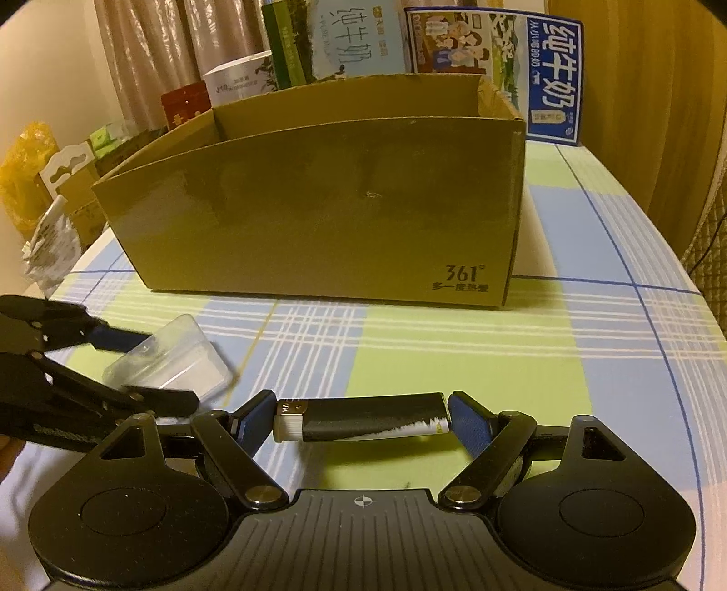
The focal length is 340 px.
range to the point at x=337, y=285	241 mm
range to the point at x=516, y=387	182 mm
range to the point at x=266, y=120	355 mm
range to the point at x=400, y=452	166 mm
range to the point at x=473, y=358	202 mm
